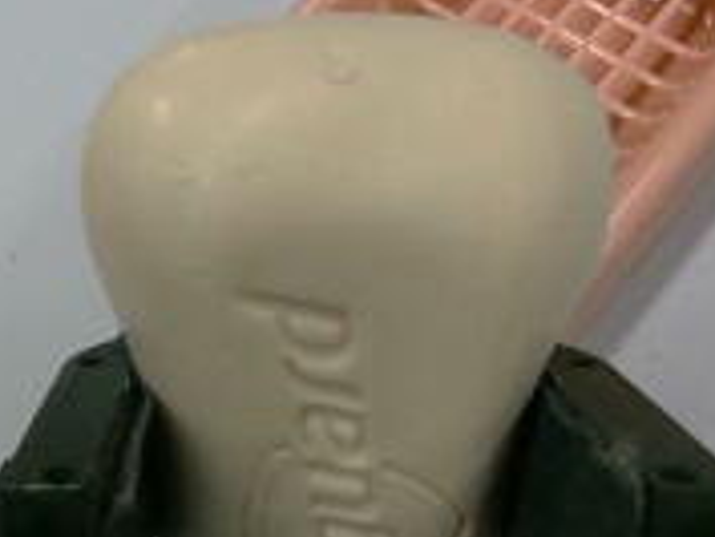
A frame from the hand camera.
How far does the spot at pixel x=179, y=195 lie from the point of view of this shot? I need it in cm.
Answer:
Approximately 7.3 centimetres.
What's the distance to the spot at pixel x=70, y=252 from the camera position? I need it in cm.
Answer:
Approximately 21.5 centimetres.
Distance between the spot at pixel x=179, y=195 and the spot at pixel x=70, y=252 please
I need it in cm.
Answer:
Approximately 15.3 centimetres.
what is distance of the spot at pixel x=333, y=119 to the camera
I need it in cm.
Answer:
Approximately 7.3 centimetres.
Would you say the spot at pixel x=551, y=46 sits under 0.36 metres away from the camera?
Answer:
Yep.
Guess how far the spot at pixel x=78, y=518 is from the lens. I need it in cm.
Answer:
Approximately 6.8 centimetres.
